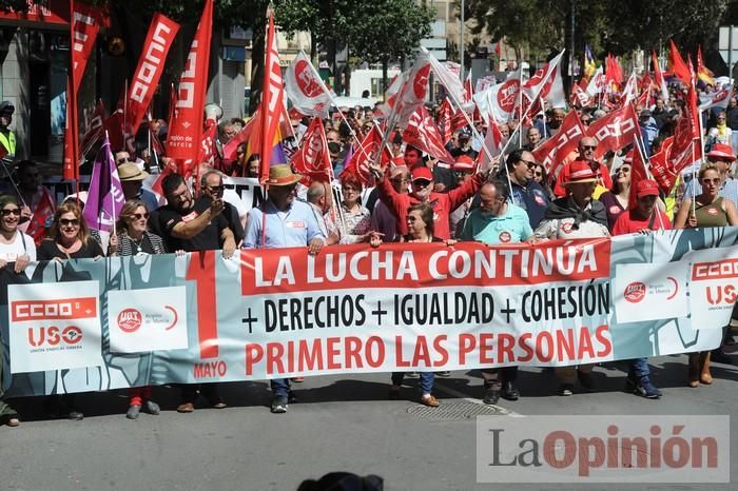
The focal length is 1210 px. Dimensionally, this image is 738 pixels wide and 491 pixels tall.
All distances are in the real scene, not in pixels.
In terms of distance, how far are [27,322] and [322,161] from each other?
4.88 metres

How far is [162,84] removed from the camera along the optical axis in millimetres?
27688

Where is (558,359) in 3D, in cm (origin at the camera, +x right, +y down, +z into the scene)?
(138, 84, 885)

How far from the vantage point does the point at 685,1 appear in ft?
157

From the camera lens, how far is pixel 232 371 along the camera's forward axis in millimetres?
8531

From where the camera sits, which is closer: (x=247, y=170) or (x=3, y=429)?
(x=3, y=429)

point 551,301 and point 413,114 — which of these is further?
point 413,114

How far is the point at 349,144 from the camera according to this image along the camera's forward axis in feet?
56.5

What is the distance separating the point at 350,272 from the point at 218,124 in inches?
362

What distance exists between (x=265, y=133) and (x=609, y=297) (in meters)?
2.87

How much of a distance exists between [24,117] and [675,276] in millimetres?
19584

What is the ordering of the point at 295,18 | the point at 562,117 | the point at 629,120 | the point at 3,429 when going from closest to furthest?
the point at 3,429, the point at 629,120, the point at 562,117, the point at 295,18

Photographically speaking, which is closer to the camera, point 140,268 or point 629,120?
point 140,268

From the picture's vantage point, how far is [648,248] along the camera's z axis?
9031 mm

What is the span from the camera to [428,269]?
28.6 feet

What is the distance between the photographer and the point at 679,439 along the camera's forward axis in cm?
775

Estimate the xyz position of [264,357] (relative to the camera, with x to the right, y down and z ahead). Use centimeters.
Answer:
(-74, 79, 855)

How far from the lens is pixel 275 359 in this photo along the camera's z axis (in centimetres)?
855

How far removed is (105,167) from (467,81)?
573 inches

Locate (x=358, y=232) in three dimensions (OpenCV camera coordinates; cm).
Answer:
(-8, -11, 1023)

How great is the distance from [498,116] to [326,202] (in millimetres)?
7730

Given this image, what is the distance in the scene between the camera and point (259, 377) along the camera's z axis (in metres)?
8.54

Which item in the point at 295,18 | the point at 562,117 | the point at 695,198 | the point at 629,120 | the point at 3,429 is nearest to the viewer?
the point at 3,429
